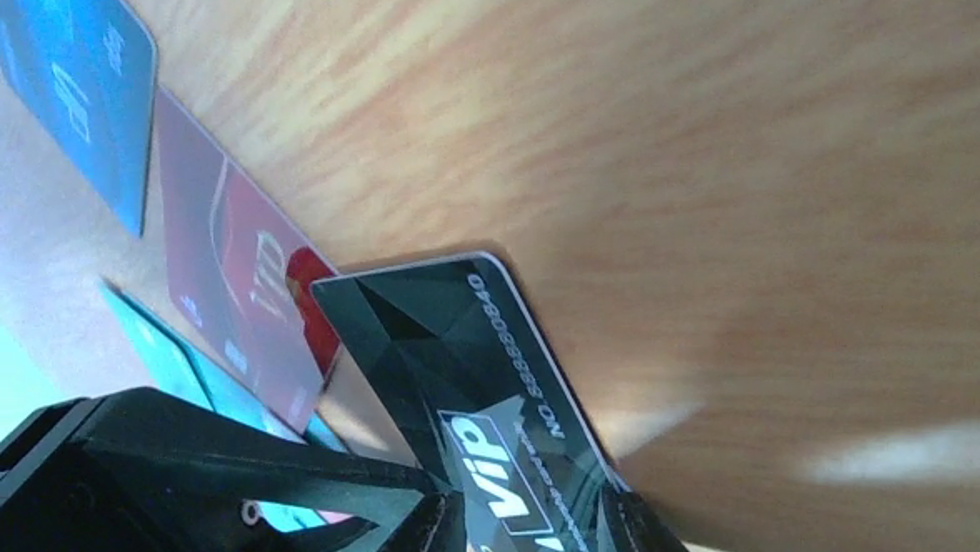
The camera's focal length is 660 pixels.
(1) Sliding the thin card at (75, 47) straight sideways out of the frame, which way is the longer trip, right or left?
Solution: right
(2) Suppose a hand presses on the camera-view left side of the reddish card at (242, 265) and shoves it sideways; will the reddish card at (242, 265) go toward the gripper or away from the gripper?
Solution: toward the gripper
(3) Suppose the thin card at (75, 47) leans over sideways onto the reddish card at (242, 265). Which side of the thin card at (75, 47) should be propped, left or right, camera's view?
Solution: right
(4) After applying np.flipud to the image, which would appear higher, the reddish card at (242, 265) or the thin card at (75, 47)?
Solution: the reddish card
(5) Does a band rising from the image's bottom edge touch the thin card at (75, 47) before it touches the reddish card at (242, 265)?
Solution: no
